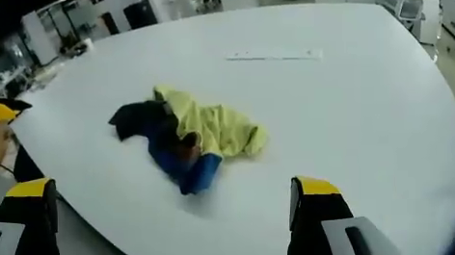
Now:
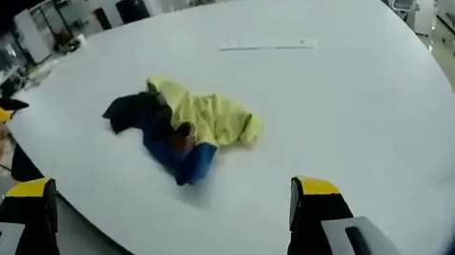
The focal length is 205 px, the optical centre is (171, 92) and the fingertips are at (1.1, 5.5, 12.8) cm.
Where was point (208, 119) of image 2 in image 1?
[214, 130]
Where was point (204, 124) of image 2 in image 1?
[210, 135]
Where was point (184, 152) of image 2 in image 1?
[189, 162]
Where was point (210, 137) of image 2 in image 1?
[215, 147]
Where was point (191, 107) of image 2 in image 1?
[197, 117]
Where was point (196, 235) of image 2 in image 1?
[197, 243]
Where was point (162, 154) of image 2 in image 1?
[166, 163]
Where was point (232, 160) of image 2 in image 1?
[237, 171]
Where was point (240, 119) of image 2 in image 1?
[245, 131]
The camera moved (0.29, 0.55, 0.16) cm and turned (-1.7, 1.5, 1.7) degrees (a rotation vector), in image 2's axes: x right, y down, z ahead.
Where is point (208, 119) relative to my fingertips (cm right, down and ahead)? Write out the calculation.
In image 1: (214, 130)
Lens distortion: small
With the camera's turn undone = (214, 130) rotated by (1.7, -1.5, -1.7) degrees = (209, 122)
Parallax in y = 122 − 119 = 3 px, too small to triangulate
Depth by eye ≈ 35.5 cm
Right of the camera ≈ 6.5 cm
Down from the camera ≈ 4.8 cm
Offset = (right, down, depth) − fingertips = (6.5, 4.8, 35.5) − (1.1, 5.5, 12.8) = (5.4, -0.7, 22.7) cm
Between the fingers? no
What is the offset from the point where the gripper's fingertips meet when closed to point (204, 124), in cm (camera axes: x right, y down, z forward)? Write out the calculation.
In image 1: (210, 135)
Lens distortion: small
With the camera's turn undone = (210, 135) rotated by (1.7, -1.5, -1.7) degrees = (205, 127)
Parallax in y = 127 − 124 = 3 px, too small to triangulate
Depth by eye ≈ 35.1 cm
Right of the camera ≈ 5.8 cm
Down from the camera ≈ 5.6 cm
Offset = (right, down, depth) − fingertips = (5.8, 5.6, 35.1) − (1.1, 5.5, 12.8) = (4.7, 0.1, 22.3) cm
Between the fingers? no
